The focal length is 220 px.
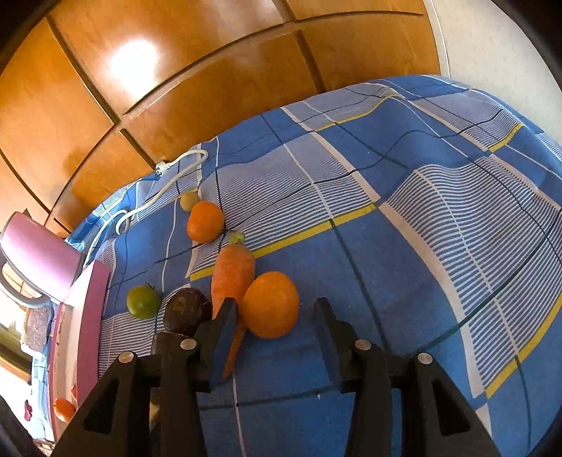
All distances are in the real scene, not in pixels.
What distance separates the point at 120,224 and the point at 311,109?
14.14 inches

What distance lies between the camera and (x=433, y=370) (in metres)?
0.053

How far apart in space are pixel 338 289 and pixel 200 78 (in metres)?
0.416

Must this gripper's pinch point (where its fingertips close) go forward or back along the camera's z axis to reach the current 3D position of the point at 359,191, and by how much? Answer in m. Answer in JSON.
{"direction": "forward", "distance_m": 0.036}

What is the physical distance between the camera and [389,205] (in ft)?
0.462

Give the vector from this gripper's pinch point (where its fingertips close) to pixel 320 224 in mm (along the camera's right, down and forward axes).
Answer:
(32, -52, 33)

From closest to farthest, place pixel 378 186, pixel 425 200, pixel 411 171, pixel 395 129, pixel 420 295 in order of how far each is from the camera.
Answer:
pixel 420 295 → pixel 425 200 → pixel 411 171 → pixel 378 186 → pixel 395 129

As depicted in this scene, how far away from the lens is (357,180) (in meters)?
0.173

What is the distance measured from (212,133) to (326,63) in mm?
276

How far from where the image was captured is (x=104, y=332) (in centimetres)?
18.9

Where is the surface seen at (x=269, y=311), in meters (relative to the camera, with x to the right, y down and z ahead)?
(-0.004, 0.035, 0.108)

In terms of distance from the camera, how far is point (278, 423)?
0.286 feet

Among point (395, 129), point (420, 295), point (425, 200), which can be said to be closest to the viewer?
point (420, 295)

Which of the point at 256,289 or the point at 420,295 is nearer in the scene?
the point at 420,295

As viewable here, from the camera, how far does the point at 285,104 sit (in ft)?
1.213

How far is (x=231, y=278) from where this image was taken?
0.442 feet

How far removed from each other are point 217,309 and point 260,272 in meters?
0.044

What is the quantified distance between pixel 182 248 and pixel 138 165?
1.055 ft

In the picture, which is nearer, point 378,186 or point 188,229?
point 378,186

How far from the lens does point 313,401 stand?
8.9 cm

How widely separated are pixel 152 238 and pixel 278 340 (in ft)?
0.726

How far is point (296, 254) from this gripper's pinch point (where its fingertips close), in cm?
4.1

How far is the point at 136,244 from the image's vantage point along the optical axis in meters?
0.260

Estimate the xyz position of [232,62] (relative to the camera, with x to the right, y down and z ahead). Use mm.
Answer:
(-82, -335, 284)

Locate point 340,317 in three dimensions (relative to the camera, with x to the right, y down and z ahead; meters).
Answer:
(0.036, 0.041, 0.114)

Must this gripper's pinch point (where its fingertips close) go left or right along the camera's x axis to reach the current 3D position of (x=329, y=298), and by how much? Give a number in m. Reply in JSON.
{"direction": "right", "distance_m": 0.031}

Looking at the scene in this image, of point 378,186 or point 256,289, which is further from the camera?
point 378,186
